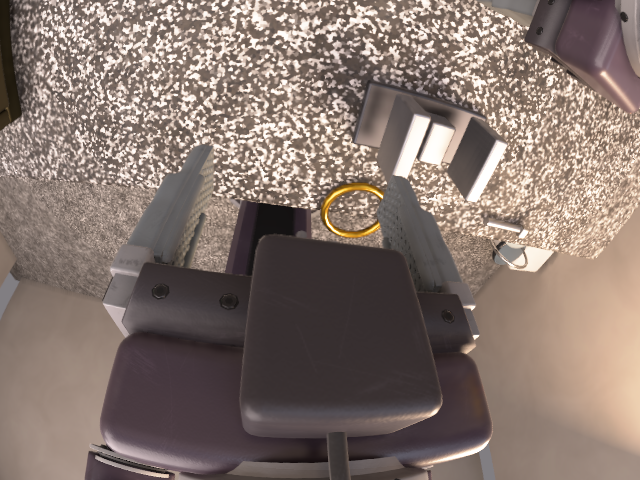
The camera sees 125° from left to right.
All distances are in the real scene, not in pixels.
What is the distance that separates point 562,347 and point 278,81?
183.9 cm

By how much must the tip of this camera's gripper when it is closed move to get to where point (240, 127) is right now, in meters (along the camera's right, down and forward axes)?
(-0.084, -0.101, 0.167)

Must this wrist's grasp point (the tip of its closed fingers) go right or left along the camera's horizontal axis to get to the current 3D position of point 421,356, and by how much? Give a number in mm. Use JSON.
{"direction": "right", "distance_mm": 27}

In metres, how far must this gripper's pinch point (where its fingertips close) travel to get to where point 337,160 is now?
0.221

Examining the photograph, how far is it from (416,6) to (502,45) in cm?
11.8

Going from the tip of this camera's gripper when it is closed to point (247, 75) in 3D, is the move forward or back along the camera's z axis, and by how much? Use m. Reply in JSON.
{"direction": "forward", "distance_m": 0.123}

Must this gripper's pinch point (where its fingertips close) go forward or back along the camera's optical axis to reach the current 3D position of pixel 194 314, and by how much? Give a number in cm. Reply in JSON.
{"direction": "back", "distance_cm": 9.2}

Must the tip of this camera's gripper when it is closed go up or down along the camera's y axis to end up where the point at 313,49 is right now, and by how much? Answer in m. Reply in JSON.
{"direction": "up", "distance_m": 0.167}

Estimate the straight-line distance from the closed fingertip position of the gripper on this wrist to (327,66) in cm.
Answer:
19.7

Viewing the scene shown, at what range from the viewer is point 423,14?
9.08 inches

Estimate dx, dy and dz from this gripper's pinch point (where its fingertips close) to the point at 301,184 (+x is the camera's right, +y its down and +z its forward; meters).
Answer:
(-0.015, -0.042, 0.231)

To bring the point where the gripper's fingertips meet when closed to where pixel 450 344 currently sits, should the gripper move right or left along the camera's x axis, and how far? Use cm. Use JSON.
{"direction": "right", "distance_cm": 4.6}

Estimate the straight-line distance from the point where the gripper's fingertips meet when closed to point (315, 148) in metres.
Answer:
0.210

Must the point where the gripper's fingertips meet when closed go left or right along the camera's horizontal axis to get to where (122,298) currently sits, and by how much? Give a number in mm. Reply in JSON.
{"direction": "left", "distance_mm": 46}

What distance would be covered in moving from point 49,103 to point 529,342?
222.1cm

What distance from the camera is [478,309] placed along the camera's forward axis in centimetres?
198.9

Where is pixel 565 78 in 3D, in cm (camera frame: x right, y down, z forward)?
(33.9, -22.3, 25.9)

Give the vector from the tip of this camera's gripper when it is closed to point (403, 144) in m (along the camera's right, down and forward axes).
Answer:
(0.084, -0.053, 0.090)

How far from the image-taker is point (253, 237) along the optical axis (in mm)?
840

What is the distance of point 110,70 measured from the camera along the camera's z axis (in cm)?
24.5
